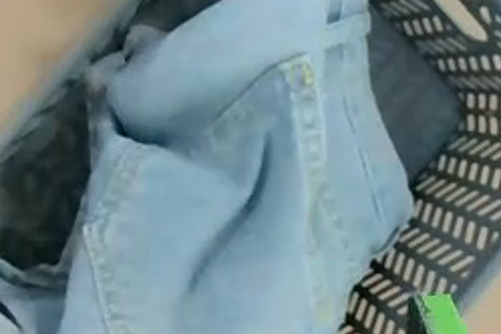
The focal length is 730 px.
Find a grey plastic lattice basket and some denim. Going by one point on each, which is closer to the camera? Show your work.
Grey plastic lattice basket: at (487, 115), depth ≈ 44.4 cm
Denim: at (246, 196), depth ≈ 30.5 cm
Depths: 30.5 < 44.4
Closer to the camera: denim
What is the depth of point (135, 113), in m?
0.316
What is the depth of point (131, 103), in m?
0.314
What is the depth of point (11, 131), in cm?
27.3
